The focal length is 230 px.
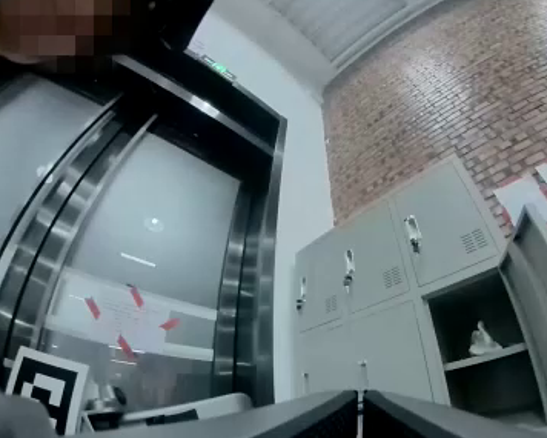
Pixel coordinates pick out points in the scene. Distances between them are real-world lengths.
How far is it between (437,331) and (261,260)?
82.6 cm

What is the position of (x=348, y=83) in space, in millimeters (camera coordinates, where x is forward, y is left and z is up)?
(2984, -874, 1879)

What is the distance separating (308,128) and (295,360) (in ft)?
7.62

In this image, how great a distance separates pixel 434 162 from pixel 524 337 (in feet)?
3.97

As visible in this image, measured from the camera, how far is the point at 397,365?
1.649ft

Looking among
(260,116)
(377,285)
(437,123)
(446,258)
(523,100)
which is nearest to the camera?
(446,258)

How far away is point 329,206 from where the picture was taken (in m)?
1.87

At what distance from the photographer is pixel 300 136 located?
7.536 feet

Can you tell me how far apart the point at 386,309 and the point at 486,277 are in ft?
1.06

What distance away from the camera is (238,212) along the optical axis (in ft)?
5.02

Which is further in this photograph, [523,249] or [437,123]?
[437,123]

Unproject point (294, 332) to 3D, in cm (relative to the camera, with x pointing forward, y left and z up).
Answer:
(96.6, -7.1, -50.3)

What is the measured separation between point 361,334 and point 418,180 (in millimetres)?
608

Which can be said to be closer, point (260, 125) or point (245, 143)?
point (245, 143)

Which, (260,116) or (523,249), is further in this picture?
(260,116)

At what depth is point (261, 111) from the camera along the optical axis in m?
2.04

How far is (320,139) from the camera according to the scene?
2.60 metres

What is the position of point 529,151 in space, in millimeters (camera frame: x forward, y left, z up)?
(706, -1173, 438)

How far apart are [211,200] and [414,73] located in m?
2.09

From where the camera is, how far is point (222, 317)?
1084 mm

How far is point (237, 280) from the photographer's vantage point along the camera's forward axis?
1247mm

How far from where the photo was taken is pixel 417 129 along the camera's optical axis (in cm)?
146.8

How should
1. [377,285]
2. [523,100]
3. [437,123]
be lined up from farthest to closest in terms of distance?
[437,123]
[523,100]
[377,285]
